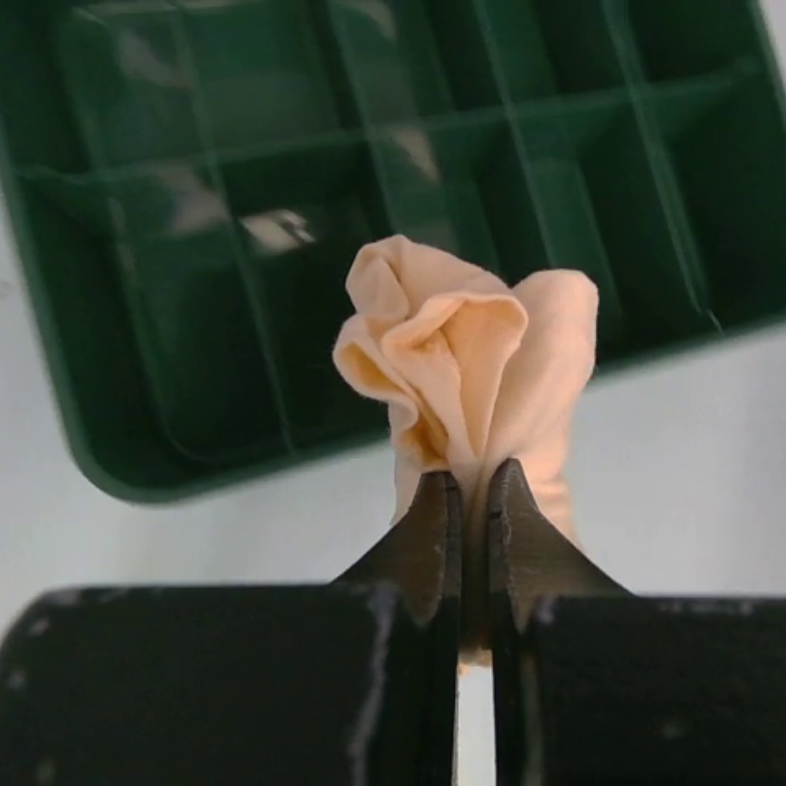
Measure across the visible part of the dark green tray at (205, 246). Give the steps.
Physical size ≈ 30.0 cm
Edges: (21, 262), (774, 60)
Size in the image = √((774 - 21)² + (262 - 60)²) = 780 px
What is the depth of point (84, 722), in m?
0.03
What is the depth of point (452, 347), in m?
0.13
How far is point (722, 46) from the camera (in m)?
0.29
